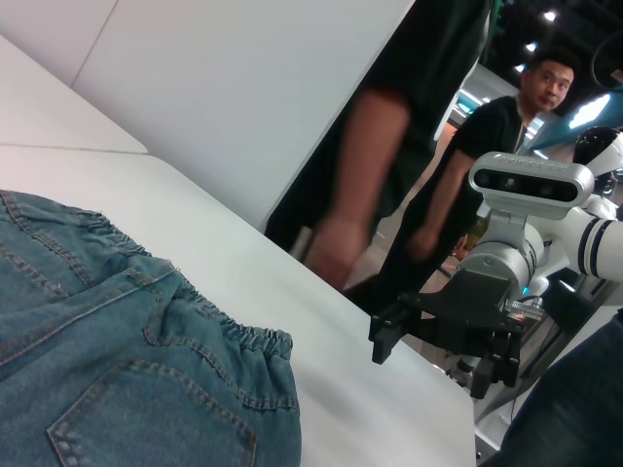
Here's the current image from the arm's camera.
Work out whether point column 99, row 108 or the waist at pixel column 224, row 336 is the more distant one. point column 99, row 108
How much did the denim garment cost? The photo can't show what the denim garment cost.
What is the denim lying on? The denim is lying on a white surface.
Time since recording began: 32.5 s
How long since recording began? 32.5 seconds
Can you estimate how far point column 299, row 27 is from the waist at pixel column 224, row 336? 512mm
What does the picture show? A blue denim garment lies on a white surface near a robot arm with a black gripper, while people in dark clothes stand behind.
